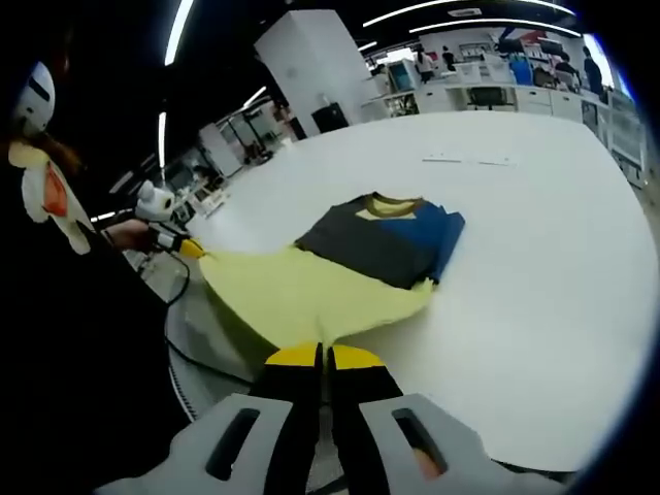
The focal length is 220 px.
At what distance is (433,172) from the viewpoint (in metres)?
0.491

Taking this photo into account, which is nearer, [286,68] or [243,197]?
[243,197]

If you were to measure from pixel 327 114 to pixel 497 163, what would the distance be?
2.688 m

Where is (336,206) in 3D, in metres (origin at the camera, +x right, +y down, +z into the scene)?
(0.028, -0.107, 0.553)

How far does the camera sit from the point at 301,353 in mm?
97

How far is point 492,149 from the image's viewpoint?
44.8 centimetres

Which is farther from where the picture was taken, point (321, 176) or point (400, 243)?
point (321, 176)

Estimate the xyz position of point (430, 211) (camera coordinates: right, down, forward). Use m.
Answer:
(0.198, -0.069, 0.377)

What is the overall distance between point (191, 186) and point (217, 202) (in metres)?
4.579

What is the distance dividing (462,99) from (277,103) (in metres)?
2.930

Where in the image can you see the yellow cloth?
[294,294]

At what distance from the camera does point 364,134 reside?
1.011 m

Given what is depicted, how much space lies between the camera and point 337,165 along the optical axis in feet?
2.669

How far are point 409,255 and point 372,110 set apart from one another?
10.438ft

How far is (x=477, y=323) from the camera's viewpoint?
0.210 m

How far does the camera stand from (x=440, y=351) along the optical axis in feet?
0.696

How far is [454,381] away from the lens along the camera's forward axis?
0.582 feet

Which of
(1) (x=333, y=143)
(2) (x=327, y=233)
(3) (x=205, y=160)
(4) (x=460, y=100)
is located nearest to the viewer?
(2) (x=327, y=233)

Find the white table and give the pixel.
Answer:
(547, 299)
